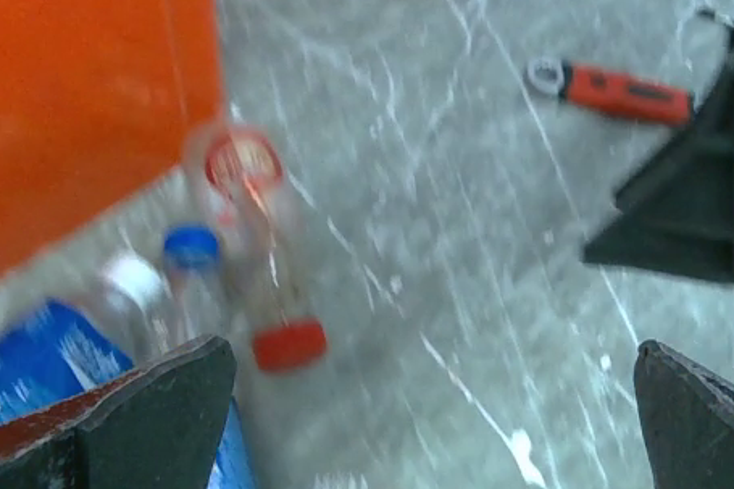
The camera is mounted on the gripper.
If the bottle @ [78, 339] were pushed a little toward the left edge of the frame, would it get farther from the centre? Yes
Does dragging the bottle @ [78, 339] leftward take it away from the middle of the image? Yes
